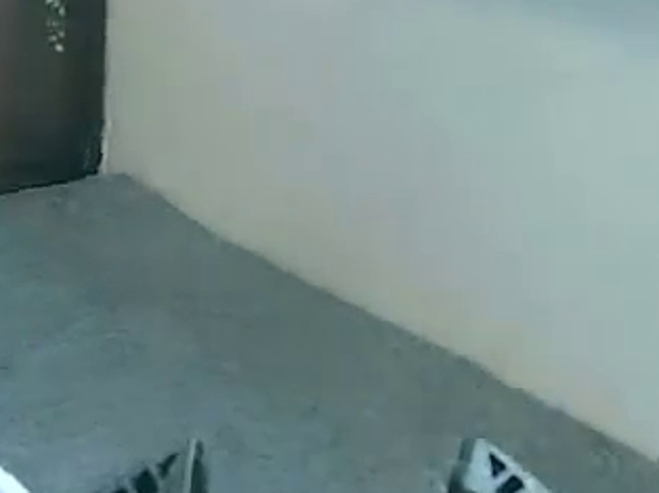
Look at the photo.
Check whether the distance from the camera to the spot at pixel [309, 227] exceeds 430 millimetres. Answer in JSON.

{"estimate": true}

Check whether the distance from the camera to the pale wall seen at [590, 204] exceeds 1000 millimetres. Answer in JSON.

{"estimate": false}

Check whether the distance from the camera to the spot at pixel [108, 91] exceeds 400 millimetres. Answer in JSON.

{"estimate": true}

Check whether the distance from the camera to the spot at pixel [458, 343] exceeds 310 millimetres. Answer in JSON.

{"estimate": true}

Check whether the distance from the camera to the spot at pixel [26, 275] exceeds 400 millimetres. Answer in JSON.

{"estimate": true}

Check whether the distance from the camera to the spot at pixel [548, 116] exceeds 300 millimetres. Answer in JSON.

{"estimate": true}

